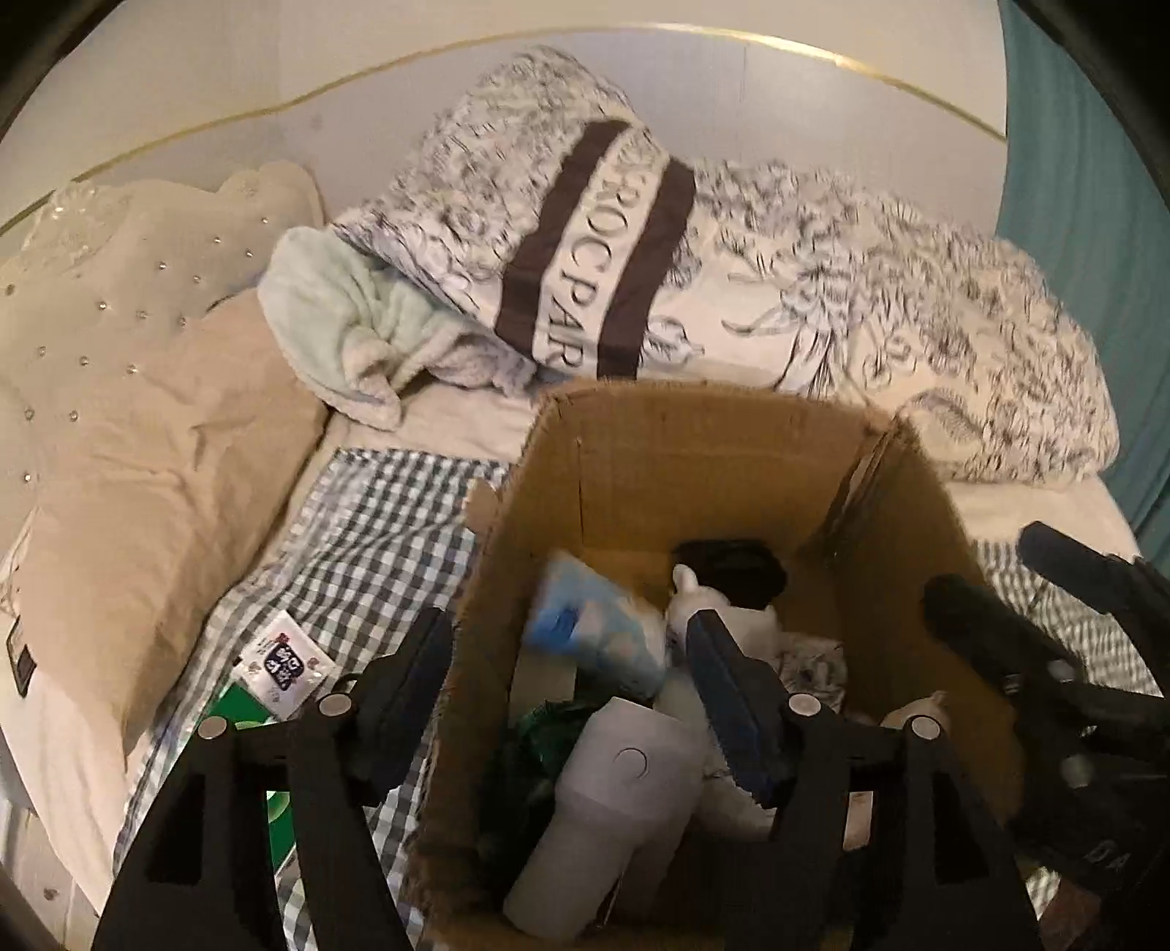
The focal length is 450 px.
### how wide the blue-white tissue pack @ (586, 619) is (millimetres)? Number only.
41

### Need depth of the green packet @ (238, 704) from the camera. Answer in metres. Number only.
0.183

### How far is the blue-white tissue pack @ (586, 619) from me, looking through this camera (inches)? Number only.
7.4

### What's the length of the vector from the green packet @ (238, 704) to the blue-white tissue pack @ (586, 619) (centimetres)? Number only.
20.2

